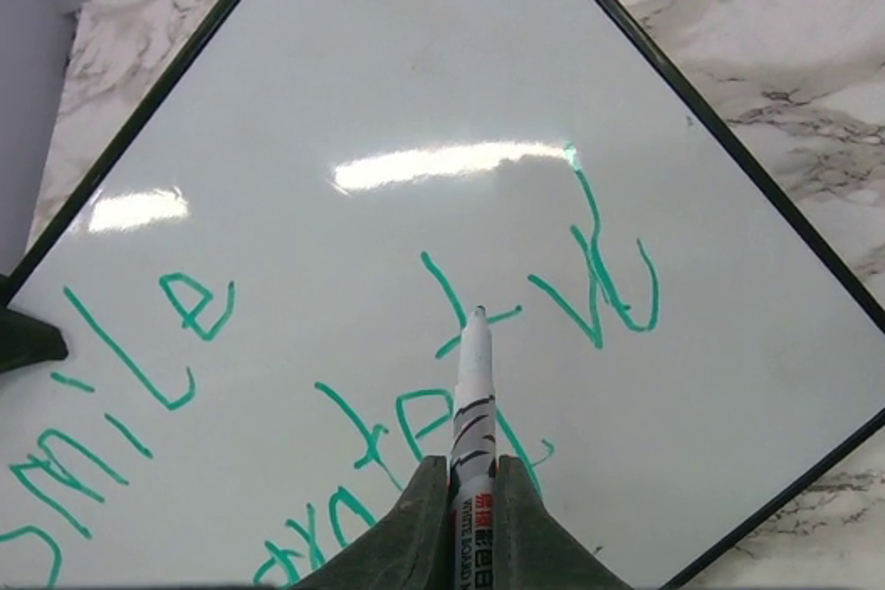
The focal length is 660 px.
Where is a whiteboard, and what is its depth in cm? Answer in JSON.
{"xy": [377, 158], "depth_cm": 27.4}
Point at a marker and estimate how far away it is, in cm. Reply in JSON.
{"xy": [474, 397], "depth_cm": 15.2}
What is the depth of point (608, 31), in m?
0.257
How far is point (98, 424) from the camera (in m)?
0.309
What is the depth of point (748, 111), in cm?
34.6
